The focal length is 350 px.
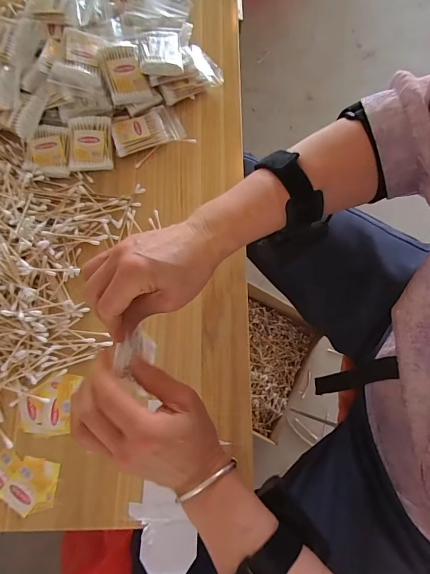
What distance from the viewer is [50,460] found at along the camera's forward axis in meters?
0.389

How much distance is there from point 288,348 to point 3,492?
680 millimetres

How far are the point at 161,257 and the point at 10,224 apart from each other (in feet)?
0.858

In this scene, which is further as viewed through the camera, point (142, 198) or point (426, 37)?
point (426, 37)

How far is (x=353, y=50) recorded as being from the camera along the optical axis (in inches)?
45.28

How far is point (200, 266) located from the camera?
289 millimetres

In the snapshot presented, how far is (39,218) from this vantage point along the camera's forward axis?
44.3cm

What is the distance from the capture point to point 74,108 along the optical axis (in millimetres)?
479

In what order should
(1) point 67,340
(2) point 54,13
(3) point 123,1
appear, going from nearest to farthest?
(1) point 67,340, (2) point 54,13, (3) point 123,1

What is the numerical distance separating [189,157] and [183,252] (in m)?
0.268

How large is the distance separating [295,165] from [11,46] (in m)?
0.441

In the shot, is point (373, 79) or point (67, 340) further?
point (373, 79)

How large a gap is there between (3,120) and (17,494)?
0.462 metres

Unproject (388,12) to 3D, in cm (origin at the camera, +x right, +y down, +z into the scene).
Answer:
(59.9, -94.5, 119.7)

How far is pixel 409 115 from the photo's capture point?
276 mm

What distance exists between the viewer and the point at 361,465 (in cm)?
42.5

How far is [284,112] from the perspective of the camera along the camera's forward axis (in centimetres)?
109.7

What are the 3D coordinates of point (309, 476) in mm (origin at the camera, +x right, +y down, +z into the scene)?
(119, 238, 437)

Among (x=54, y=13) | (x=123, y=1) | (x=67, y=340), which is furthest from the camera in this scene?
(x=123, y=1)

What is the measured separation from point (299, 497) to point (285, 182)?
369 millimetres

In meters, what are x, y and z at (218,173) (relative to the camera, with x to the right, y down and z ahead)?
(0.005, -0.165, 0.505)

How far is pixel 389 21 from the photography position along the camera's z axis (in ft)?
3.941

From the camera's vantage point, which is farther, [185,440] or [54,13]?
[54,13]
